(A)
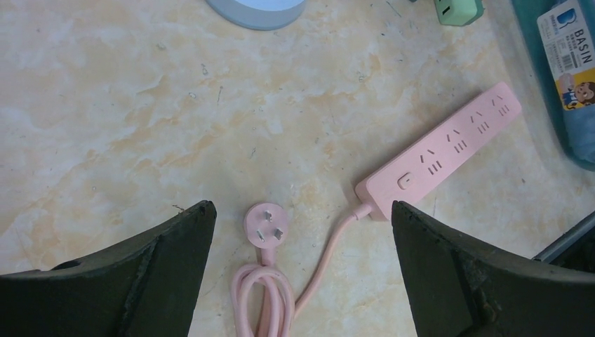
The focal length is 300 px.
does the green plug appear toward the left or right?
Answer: right
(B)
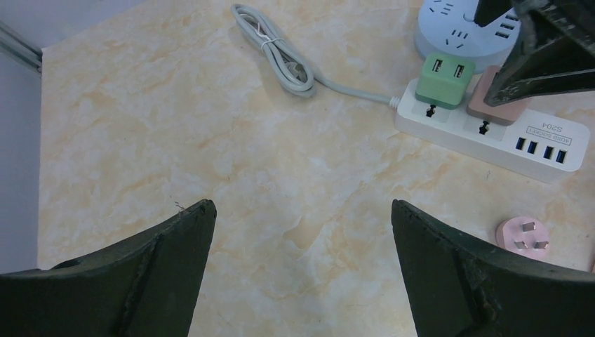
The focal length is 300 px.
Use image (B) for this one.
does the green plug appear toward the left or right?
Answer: right
